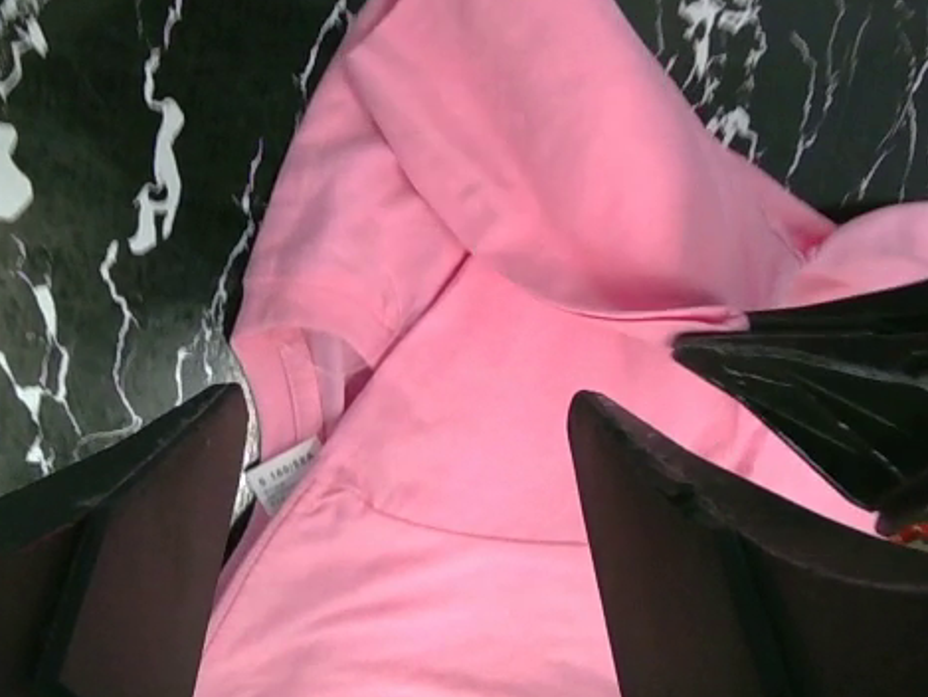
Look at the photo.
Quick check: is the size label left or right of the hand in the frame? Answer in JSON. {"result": "left"}
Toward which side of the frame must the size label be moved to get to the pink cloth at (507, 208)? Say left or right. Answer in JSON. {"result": "right"}
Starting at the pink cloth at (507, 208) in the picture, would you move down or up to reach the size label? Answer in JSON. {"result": "down"}
